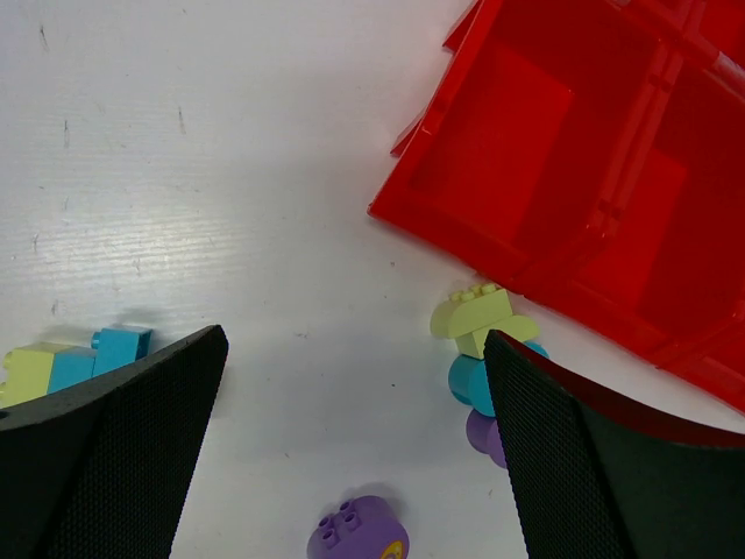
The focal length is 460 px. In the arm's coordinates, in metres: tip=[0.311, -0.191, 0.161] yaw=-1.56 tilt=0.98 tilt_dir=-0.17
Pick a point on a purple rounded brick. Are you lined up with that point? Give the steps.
Purple rounded brick: pixel (366, 530)
Spot straight below the gripper: (304, 326)
Error right in the picture: about 0.036 m
Error up in the picture: about -0.120 m
Picture right, in the arm's axes = (cos(yaw), sin(yaw)) = (cos(-1.56), sin(-1.56)) = (0.011, -1.000)
Picture up, in the arm's axes = (-sin(yaw), cos(yaw)) = (1.000, 0.011)
Move = error right * picture right + error up * picture up = 0.036 * (0.011, -1.000) + (-0.120) * (1.000, 0.011) = (-0.120, -0.037) m
Target = tip + move = (0.311, -0.191) + (-0.120, -0.037) = (0.191, -0.228) m
Distance to move = sqrt((-0.120)^2 + (-0.037)^2) = 0.126 m
Lined up (within 0.02 m)? 0.126 >= 0.02, so no
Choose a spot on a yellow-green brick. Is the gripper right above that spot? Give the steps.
Yellow-green brick: pixel (27, 363)
Spot straight below the gripper: (304, 326)
Error right in the picture: about -0.143 m
Error up in the picture: about -0.018 m
Picture right, in the arm's axes = (cos(yaw), sin(yaw)) = (cos(-1.56), sin(-1.56)) = (0.011, -1.000)
Picture up, in the arm's axes = (-sin(yaw), cos(yaw)) = (1.000, 0.011)
Move = error right * picture right + error up * picture up = -0.143 * (0.011, -1.000) + (-0.018) * (1.000, 0.011) = (-0.020, 0.143) m
Target = tip + move = (0.311, -0.191) + (-0.020, 0.143) = (0.291, -0.048) m
Distance to move = sqrt((-0.020)^2 + 0.143^2) = 0.144 m
Lined up (within 0.02 m)? 0.144 >= 0.02, so no
